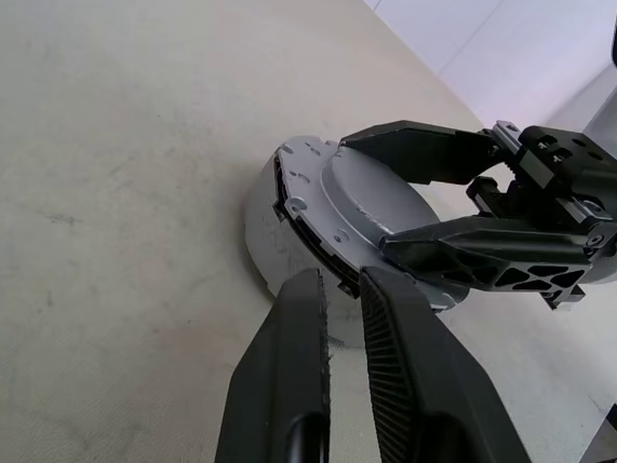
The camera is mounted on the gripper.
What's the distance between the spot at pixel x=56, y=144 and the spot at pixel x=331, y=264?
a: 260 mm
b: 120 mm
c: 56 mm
b: 120 mm
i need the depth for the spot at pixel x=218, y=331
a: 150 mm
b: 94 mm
a: 150 mm
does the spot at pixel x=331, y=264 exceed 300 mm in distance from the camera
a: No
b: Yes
a: No
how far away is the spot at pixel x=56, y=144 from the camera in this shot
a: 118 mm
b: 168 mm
b: 168 mm
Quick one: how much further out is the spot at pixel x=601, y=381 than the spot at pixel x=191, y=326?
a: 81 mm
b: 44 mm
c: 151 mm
c: 151 mm
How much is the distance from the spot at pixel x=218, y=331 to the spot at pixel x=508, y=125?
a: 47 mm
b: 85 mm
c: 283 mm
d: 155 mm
d: 155 mm
